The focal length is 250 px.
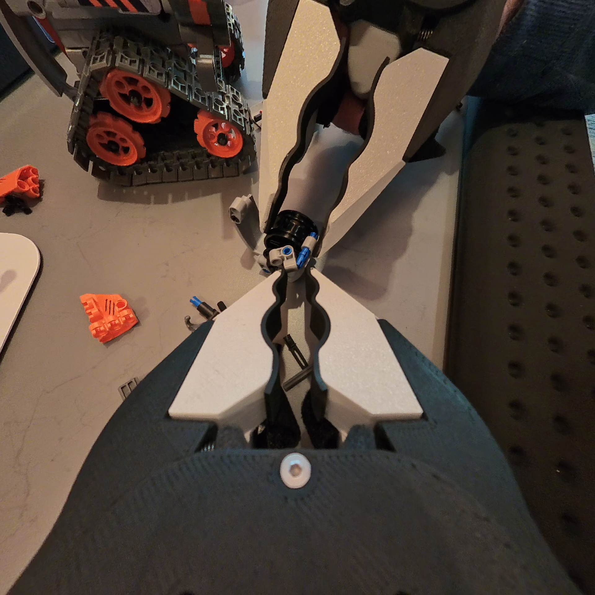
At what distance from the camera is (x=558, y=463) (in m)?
0.124

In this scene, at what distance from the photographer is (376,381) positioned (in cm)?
7.2

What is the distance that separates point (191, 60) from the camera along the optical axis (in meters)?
0.166

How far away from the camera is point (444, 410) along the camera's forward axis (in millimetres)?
64

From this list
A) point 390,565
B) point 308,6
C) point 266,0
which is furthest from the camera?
point 266,0

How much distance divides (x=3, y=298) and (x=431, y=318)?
285 millimetres

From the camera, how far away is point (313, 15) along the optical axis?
0.359 ft

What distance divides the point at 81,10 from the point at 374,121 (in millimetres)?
168

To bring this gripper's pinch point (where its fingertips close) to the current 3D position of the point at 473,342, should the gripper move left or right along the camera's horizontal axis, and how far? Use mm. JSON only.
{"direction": "right", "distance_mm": 105}

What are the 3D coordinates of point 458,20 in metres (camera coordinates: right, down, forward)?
(0.065, -0.112, 0.101)

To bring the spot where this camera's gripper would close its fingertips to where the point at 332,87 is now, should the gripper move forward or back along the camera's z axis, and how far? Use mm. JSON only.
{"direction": "back", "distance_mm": 29}

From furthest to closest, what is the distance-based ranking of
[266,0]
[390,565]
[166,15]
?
[266,0], [166,15], [390,565]

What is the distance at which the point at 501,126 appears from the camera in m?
0.207

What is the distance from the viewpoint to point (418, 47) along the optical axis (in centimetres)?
11.1

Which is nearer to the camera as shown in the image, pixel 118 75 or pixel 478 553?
pixel 478 553

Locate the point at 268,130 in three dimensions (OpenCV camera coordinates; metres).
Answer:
(-0.014, -0.084, 0.125)

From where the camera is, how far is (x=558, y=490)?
0.394 ft

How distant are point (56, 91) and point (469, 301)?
30.1 cm

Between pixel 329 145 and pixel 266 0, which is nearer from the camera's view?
pixel 329 145

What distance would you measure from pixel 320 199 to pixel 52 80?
19.2cm

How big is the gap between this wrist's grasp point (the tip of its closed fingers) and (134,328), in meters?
0.113

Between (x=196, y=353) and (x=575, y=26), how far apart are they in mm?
290

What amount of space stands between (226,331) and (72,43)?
20.6 centimetres

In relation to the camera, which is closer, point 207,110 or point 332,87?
point 332,87

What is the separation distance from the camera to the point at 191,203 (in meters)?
0.199

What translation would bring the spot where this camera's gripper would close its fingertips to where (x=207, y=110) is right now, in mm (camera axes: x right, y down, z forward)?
(-57, -104, 7)

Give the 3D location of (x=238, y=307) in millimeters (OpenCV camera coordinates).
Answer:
(-24, 4, 101)
